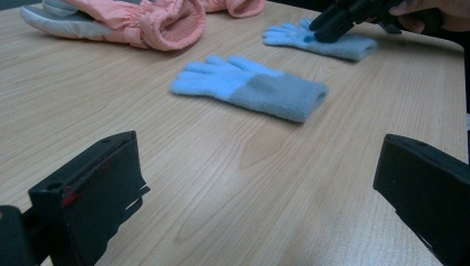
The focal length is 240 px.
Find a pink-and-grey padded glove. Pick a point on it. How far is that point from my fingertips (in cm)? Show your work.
Where the fingertips would meet: pixel (255, 149), depth ≈ 11.4 cm
Pink-and-grey padded glove: pixel (161, 24), depth ≈ 24.5 cm
Forward = object depth − fingertip depth = 24.5 − 11.4 = 13.1 cm
Right of the fingertips ≈ -8.5 cm
Down from the fingertips ≈ -11.8 cm
Distance = √(forward² + right² + down²) = √(13.1² + (-8.5)² + (-11.8)²) = 19.6 cm
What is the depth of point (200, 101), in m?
0.211
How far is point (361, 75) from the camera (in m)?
0.256
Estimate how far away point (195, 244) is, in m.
0.121
